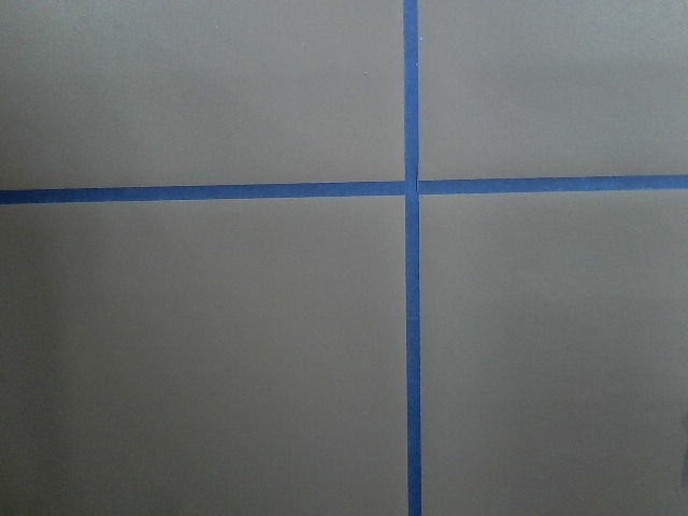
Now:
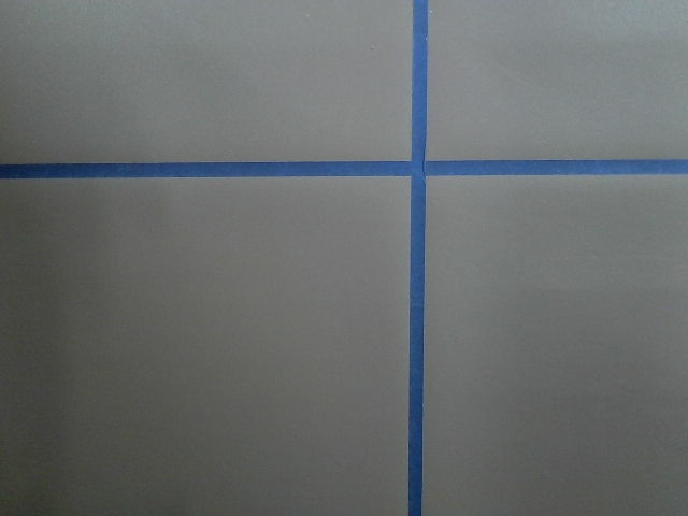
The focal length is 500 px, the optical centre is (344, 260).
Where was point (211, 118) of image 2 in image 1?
[211, 143]
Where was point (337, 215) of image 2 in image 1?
[334, 234]
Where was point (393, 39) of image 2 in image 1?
[386, 64]
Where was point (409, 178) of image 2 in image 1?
[403, 197]
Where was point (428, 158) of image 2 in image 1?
[421, 178]
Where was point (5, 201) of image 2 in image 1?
[12, 226]
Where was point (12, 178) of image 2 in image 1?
[18, 204]
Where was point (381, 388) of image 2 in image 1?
[379, 399]
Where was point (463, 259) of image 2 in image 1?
[457, 274]
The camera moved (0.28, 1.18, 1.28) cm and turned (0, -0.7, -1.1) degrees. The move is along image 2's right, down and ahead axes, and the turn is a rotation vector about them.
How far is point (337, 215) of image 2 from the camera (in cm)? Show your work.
In image 1: (334, 234)
Lens distortion: small
With the camera's turn undone = (334, 234) rotated by (0, 0.7, 1.1) degrees = (341, 234)
Disparity in y = 234 - 215 = 19 px
Pixels from centre = 234 - 260 = -26 px
Depth = (focal length × move down - pixels from centre × move ahead) / disparity = (500 × 1.18 - (-26) × 1.28) / 19 = (590 - (-33.28)) / 19 = 623.28 / 19 = 32.8 cm
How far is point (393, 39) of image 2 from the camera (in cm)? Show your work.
In image 1: (386, 64)
Lens distortion: small
With the camera's turn undone = (386, 64) rotated by (0, 0.7, 1.1) degrees = (396, 65)
Disparity in y = 65 - 39 = 26 px
Pixels from centre = 65 - 260 = -195 px
Depth = (focal length × move down - pixels from centre × move ahead) / disparity = (500 × 1.18 - (-195) × 1.28) / 26 = (590 - (-249.6)) / 26 = 839.6 / 26 = 32.3 cm
